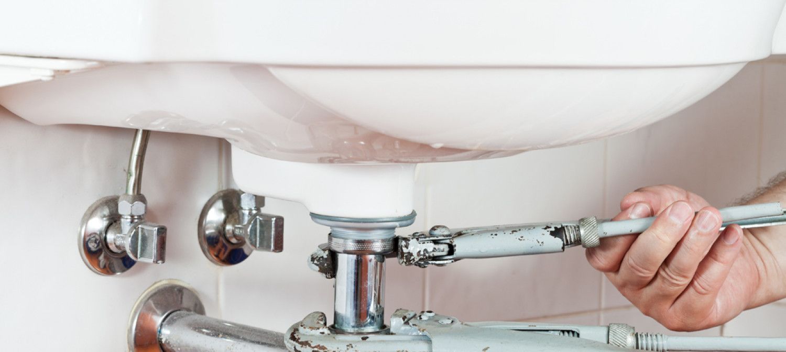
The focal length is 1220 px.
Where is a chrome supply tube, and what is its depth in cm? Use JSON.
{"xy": [137, 163], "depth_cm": 86.4}
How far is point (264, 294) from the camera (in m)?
0.989
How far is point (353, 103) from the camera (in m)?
0.617
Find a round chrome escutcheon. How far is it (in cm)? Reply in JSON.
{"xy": [97, 239], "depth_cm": 88.4}
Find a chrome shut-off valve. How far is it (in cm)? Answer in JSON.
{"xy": [120, 235], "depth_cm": 87.2}
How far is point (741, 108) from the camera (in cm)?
125.0
